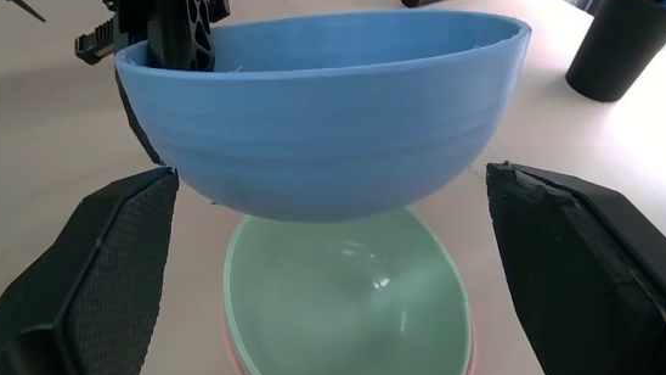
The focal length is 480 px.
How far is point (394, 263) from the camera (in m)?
0.296
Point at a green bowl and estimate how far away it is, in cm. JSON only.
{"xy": [348, 318], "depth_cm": 28.2}
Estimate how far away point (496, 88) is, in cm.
12.3
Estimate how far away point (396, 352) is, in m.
0.263
